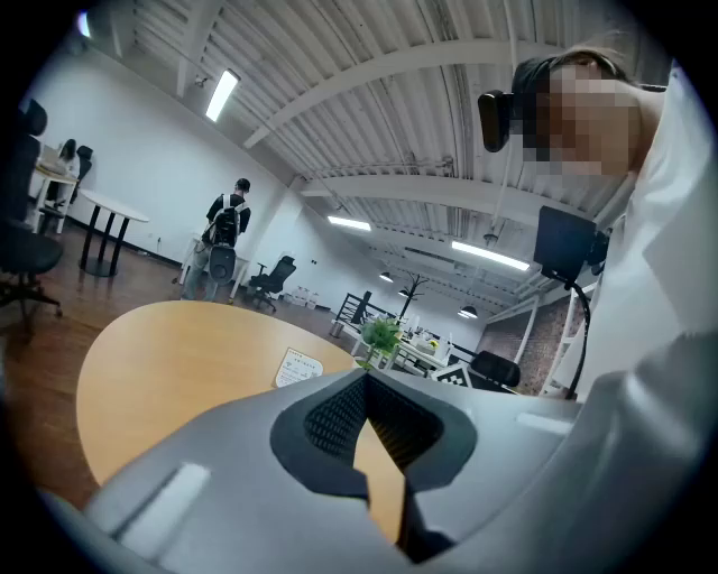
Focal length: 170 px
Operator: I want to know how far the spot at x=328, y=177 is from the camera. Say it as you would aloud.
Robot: eleven feet
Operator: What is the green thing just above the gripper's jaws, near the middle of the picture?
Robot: A small leafy plant
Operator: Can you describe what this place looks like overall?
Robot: It is a large indoor room with white walls, a dark wood-look floor and an exposed ribbed ceiling with bright strip lights. Tables, black office chairs and a few people are spread around. The view is a round fisheye image with dark corners.
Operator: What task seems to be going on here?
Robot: Someone wearing a head-mounted device seems to be holding or working with a gripper over a table, though no object is in its jaws.
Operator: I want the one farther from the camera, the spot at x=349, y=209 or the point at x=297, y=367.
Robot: the spot at x=349, y=209
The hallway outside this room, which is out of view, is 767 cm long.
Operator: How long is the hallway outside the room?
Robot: The hallway outside the room is 767 cm long.
